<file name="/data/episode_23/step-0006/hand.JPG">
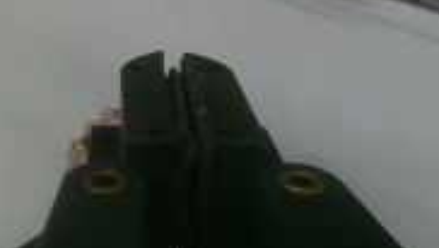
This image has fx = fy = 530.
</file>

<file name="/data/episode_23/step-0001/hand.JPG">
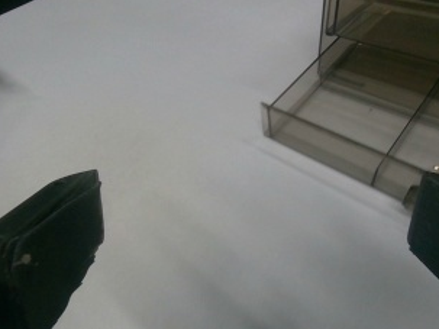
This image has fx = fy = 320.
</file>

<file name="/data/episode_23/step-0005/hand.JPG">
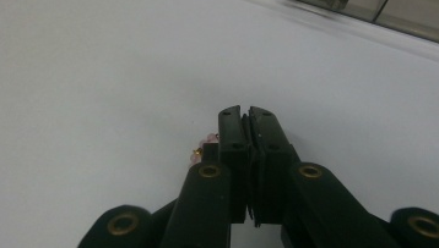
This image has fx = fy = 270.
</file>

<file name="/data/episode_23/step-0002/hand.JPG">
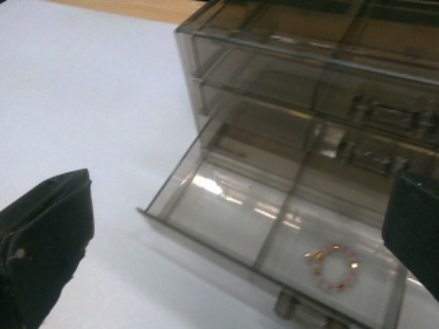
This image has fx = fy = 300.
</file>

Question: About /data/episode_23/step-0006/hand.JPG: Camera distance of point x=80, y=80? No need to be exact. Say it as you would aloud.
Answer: seven inches

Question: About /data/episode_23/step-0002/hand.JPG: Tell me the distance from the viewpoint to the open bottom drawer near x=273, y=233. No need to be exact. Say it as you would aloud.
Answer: eight inches

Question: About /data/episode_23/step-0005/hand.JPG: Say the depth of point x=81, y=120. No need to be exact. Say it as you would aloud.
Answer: five inches

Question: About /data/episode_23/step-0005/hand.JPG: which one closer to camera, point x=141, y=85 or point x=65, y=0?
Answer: point x=141, y=85

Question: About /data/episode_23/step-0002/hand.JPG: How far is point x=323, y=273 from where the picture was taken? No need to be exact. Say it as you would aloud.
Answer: seven inches

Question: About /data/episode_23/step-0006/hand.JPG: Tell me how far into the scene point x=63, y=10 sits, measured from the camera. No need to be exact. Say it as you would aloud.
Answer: seven inches

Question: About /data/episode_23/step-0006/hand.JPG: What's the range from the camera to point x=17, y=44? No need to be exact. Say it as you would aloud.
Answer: seven inches

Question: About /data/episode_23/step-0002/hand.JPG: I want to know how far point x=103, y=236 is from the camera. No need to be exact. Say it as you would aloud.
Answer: eight inches

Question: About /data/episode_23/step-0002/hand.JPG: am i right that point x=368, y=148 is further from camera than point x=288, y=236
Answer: nope

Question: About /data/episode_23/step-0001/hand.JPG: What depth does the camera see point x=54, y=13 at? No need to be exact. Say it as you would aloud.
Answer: seventeen inches

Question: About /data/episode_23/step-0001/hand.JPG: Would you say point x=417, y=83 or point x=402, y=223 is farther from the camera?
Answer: point x=417, y=83

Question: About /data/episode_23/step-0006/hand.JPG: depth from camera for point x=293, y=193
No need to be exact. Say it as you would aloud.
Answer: three inches

